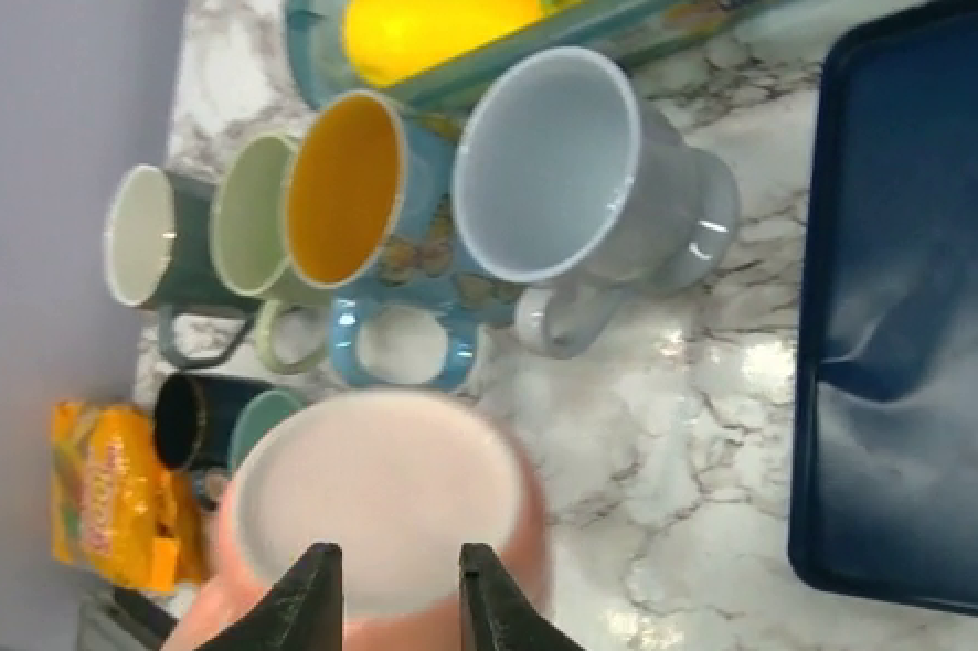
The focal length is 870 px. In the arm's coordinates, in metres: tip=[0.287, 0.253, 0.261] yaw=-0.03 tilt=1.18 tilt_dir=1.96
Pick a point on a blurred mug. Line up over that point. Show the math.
Blurred mug: pixel (376, 513)
Going straight down, the gripper lands at: (881, 561)
Error right in the picture ≈ -0.045 m
Error up in the picture ≈ 0.013 m
Picture right, in the arm's axes = (cos(yaw), sin(yaw)) = (cos(-0.03), sin(-0.03)) = (1.000, -0.030)
Picture up, in the arm's axes = (-sin(yaw), cos(yaw)) = (0.030, 1.000)
Move = error right · picture right + error up · picture up = -0.045 · (1.000, -0.030) + 0.013 · (0.030, 1.000) = (-0.045, 0.014) m
Goal = tip + move = (0.287, 0.253) + (-0.045, 0.014) = (0.242, 0.267) m
Distance to move = √((-0.045)² + 0.014²) = 0.047 m
Lined up before moving (within 0.02 m)? 0.047 ≥ 0.02, so no
